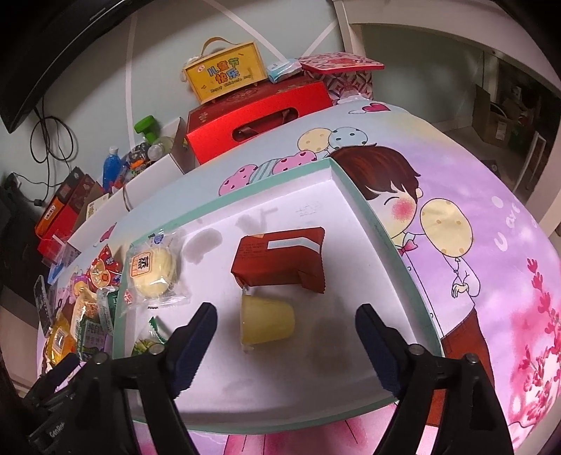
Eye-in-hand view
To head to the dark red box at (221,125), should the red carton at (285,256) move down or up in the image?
up
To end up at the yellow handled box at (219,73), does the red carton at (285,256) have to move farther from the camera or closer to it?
farther
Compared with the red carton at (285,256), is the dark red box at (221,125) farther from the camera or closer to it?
farther
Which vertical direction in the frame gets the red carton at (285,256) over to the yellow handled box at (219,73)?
up
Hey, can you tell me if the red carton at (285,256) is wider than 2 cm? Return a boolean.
true
